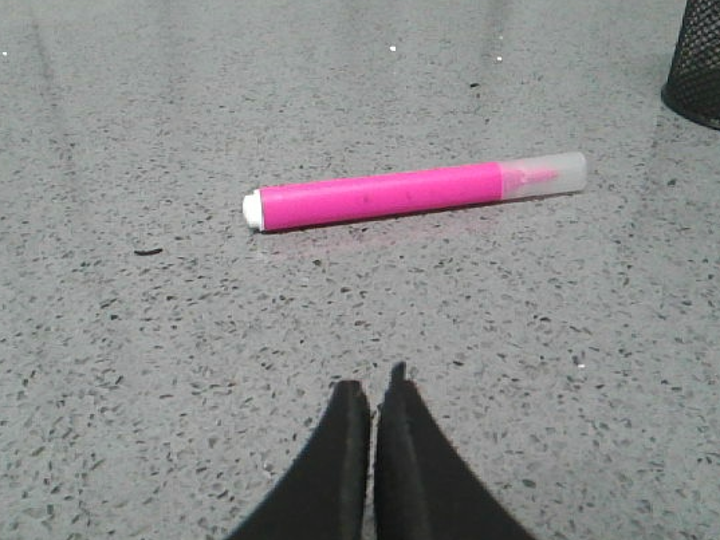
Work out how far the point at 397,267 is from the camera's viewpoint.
About 0.225 metres.
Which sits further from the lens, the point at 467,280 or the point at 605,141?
The point at 605,141.
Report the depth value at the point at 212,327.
About 0.203 metres.
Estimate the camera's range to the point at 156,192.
About 0.269 metres.
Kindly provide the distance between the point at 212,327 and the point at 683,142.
About 0.220 metres.
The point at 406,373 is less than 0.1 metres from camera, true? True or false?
False.
